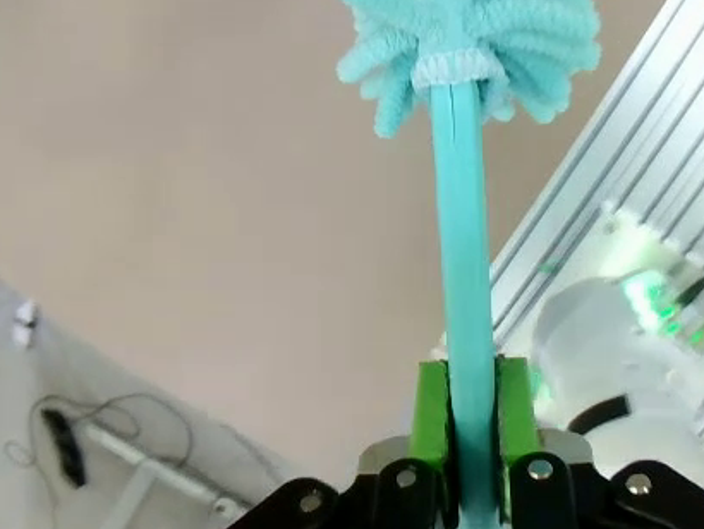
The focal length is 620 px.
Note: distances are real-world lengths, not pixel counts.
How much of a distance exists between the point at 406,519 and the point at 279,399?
46.9 cm

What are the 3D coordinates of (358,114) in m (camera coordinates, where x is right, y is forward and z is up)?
(0.003, 0.424, 0.104)

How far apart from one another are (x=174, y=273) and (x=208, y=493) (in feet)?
5.24

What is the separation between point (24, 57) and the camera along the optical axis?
0.46 meters

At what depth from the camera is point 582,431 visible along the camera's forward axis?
1.407 feet

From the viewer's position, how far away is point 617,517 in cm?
9.2

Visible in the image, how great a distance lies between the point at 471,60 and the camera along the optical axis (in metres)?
0.11

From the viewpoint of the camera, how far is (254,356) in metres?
0.54

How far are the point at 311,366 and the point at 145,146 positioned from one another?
0.745 feet

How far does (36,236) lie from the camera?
53.2 cm

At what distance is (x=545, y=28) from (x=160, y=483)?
83.58 inches

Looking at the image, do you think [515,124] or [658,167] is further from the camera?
[658,167]

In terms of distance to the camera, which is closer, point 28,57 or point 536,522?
point 536,522

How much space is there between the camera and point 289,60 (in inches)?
16.40

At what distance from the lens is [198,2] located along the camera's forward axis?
41.0cm

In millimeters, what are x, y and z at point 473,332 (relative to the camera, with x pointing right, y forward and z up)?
(24, 125, -14)

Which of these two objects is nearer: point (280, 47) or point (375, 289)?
point (280, 47)

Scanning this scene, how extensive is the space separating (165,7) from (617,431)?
0.45 meters

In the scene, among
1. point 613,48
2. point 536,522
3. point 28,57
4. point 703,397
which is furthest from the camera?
point 703,397

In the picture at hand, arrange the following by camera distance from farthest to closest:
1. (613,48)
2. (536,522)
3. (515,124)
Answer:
1. (515,124)
2. (613,48)
3. (536,522)

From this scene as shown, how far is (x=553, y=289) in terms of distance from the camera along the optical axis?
1.965 ft

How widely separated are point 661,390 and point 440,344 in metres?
0.19

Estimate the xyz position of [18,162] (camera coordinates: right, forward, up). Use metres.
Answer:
(-0.302, 0.501, 0.085)
